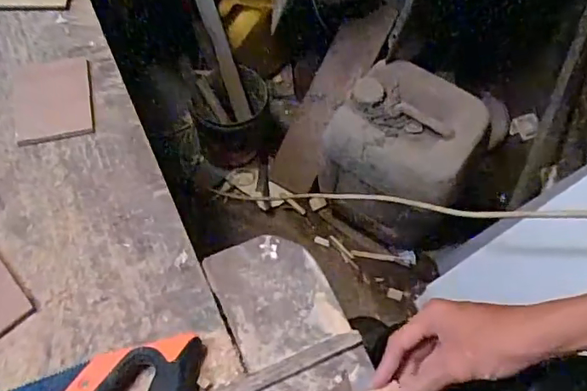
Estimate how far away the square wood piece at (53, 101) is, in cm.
65.6
